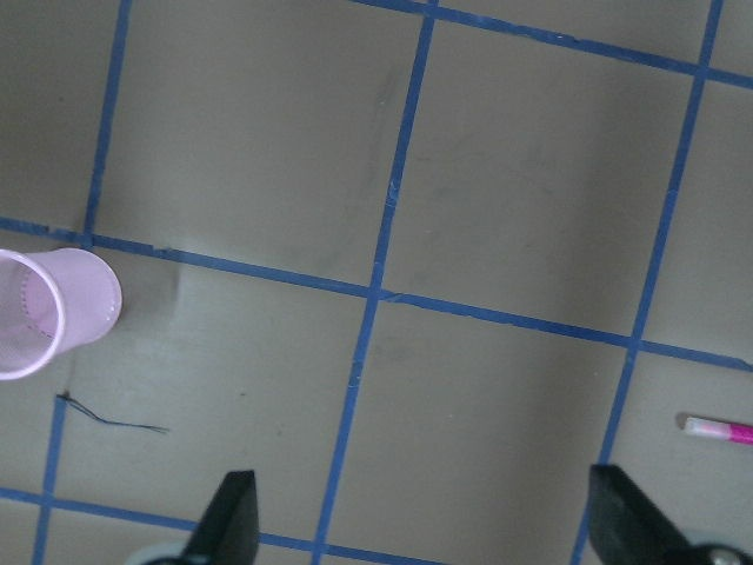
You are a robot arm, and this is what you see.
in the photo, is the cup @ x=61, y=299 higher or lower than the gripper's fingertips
higher
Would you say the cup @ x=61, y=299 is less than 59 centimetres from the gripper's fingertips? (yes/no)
yes
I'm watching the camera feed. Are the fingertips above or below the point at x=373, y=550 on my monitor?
above
